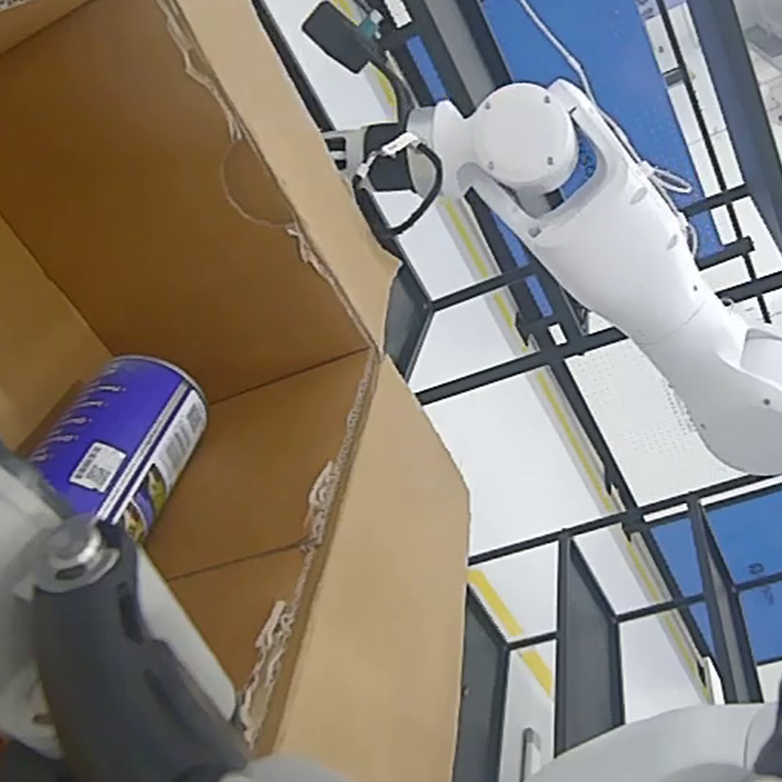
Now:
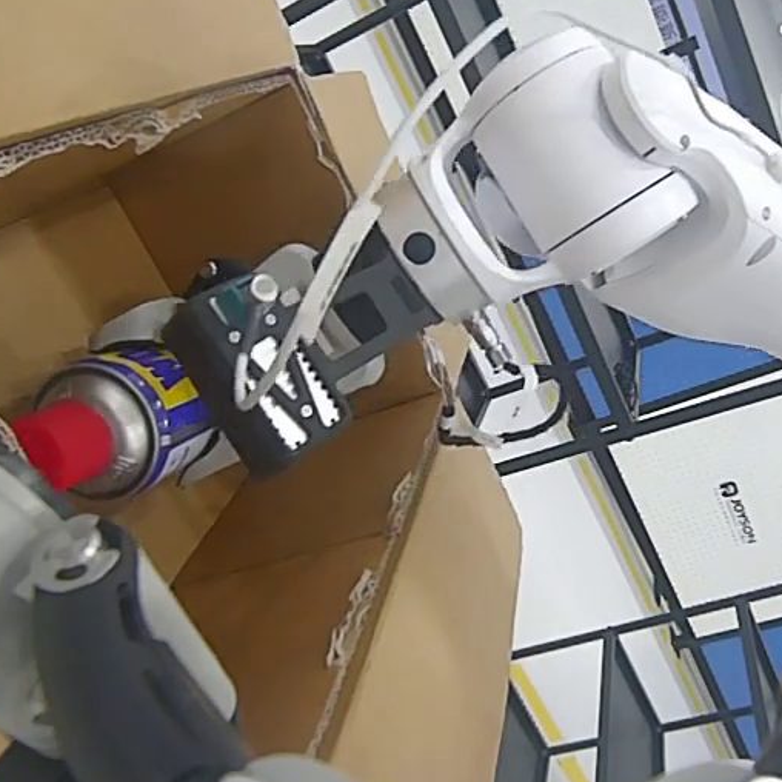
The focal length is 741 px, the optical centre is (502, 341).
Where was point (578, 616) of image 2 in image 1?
[532, 518]
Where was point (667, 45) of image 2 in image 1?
out of view
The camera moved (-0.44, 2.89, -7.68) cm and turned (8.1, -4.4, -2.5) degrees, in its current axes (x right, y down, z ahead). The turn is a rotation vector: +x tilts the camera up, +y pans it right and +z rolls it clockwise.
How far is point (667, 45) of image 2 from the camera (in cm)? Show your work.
Same point in image 1: out of view, so can't triangulate
Depth ≈ 289.4 cm
